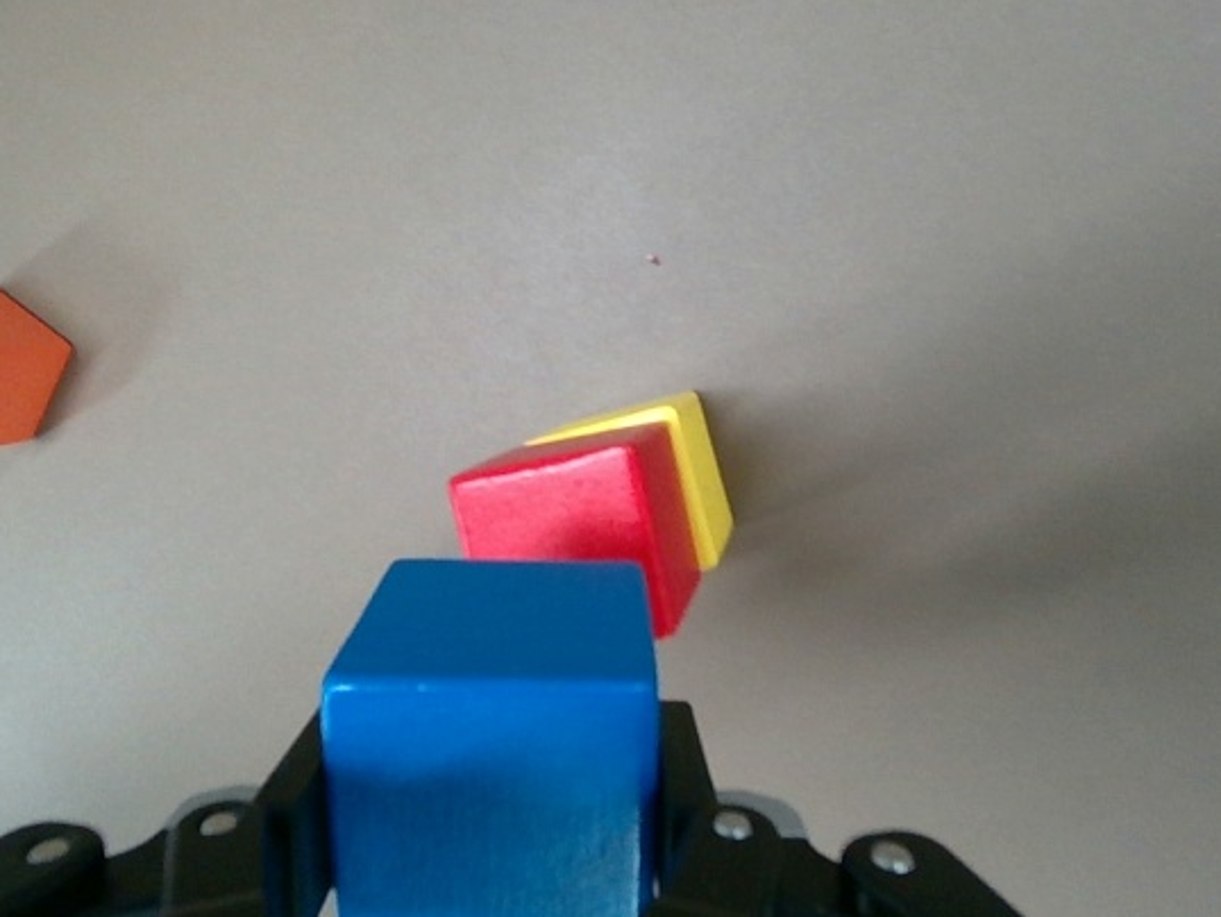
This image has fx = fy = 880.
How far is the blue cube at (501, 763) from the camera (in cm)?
13.0
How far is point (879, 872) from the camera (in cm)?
10.4
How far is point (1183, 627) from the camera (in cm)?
26.9
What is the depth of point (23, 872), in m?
0.103
